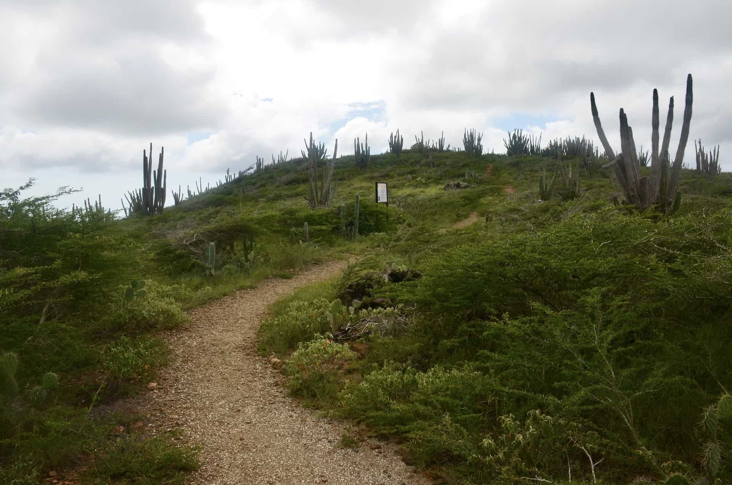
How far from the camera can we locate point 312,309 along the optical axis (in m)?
6.74

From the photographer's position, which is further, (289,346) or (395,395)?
(289,346)

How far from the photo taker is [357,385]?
177 inches

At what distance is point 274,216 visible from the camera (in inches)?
498

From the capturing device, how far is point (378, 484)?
126 inches

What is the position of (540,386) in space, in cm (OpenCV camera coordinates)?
(133, 109, 374)

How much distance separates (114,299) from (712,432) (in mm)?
5937

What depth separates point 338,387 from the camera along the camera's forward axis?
4645 mm

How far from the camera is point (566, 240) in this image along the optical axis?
5137mm

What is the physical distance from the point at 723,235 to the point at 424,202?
49.2 ft

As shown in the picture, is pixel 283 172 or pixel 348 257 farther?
pixel 283 172

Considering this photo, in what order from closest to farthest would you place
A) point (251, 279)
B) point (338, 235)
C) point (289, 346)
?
point (289, 346), point (251, 279), point (338, 235)

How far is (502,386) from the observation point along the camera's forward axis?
3.75 m

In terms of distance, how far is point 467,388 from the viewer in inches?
148

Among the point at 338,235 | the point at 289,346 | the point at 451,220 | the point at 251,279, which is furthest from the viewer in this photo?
the point at 451,220

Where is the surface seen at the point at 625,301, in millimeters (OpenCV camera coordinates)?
(2205, 497, 4176)

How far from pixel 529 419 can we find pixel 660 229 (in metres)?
2.61

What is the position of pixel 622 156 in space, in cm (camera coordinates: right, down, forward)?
(422, -141, 809)

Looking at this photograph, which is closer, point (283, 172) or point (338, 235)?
point (338, 235)

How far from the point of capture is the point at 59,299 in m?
4.98

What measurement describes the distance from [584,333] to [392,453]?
1.65 metres

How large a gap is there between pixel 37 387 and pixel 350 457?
261 centimetres

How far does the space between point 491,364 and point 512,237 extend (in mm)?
2218
